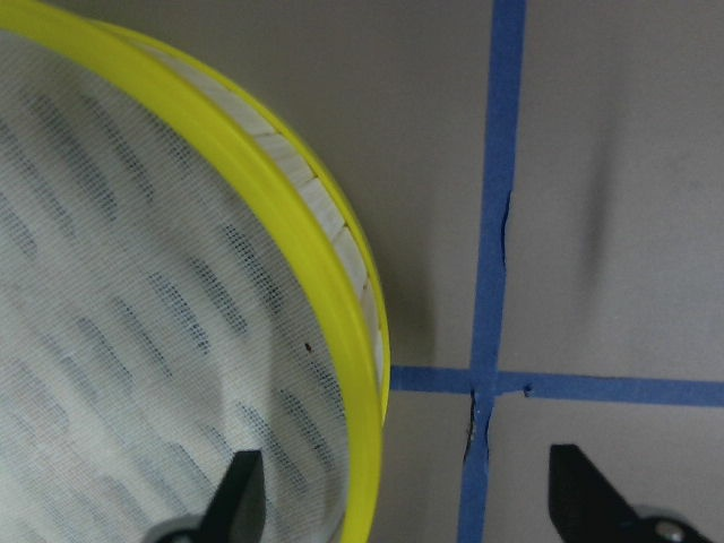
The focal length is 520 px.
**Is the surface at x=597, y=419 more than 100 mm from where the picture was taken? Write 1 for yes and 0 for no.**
1

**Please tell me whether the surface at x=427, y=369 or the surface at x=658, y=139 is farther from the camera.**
surface at x=427, y=369

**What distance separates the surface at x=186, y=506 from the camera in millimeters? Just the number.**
177

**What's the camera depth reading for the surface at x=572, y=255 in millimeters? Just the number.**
175

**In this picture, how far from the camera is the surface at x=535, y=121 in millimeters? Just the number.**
164

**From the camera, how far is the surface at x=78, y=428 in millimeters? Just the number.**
172

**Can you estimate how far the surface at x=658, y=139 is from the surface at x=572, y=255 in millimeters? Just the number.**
44

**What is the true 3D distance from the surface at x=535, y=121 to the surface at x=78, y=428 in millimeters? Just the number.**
178

